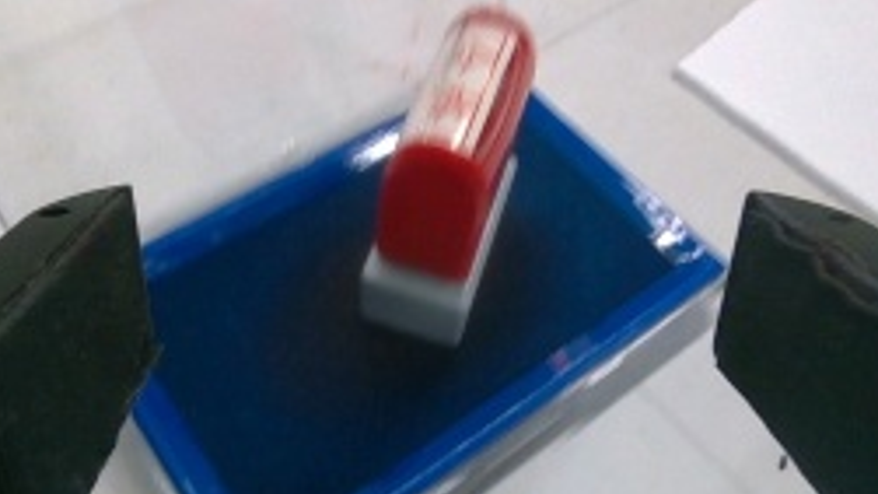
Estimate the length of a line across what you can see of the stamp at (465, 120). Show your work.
Actual span ≈ 6.7 cm
Edges: (397, 326), (503, 10)
Apparent span = sqrt((503 - 397)^2 + (326 - 10)^2) = 333 px
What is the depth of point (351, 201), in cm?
18.6
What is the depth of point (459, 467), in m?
0.153
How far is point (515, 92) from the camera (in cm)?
13.8
